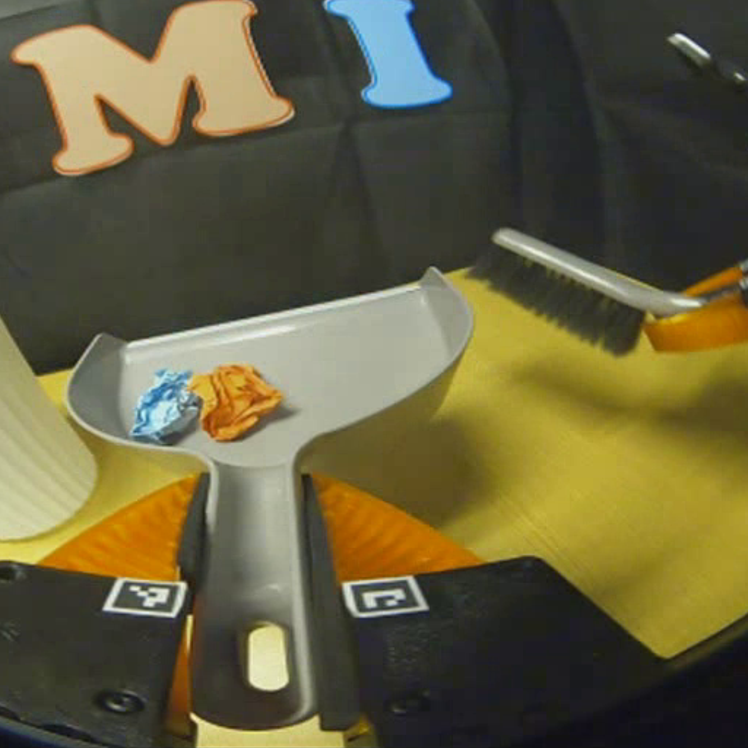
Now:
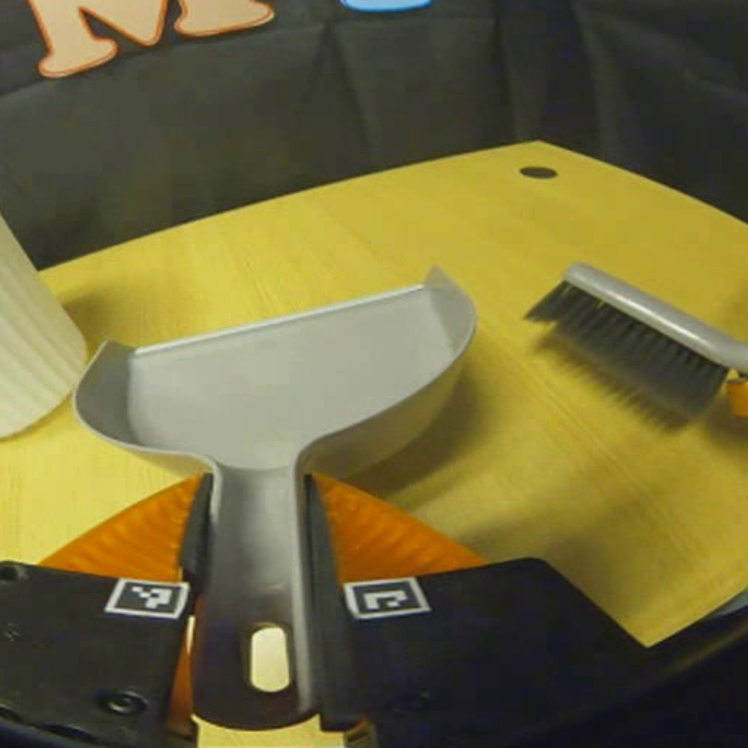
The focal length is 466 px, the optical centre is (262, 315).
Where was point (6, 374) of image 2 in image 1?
[19, 492]
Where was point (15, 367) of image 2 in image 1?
[28, 489]
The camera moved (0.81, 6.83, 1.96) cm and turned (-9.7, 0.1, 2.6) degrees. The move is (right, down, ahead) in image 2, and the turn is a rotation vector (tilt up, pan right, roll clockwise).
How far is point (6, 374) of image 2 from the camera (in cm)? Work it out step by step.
In image 1: (19, 492)
Lens distortion: too large to triangulate
Depth by eye: about 32.8 cm
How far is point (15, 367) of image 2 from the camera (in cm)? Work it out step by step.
In image 1: (28, 489)
Lens distortion: too large to triangulate
Depth by eye: about 33.4 cm
